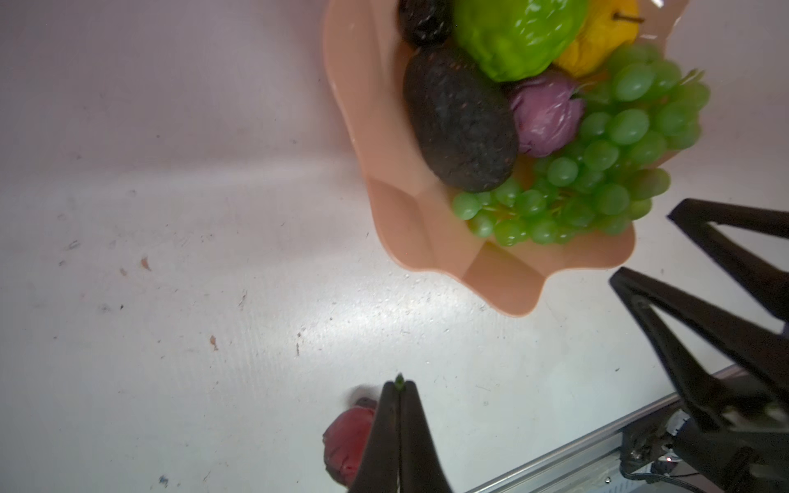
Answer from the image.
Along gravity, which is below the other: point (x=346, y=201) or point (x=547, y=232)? point (x=346, y=201)
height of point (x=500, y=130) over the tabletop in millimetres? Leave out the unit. 61
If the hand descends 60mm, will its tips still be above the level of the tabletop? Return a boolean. true
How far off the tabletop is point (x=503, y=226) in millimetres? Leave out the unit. 44
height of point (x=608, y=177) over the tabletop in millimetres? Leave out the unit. 68
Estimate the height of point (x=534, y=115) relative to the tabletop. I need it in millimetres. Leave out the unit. 50
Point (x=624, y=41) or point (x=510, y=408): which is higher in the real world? point (x=624, y=41)
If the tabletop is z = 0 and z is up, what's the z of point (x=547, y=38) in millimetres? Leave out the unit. 74
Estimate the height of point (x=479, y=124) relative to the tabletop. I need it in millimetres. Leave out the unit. 62
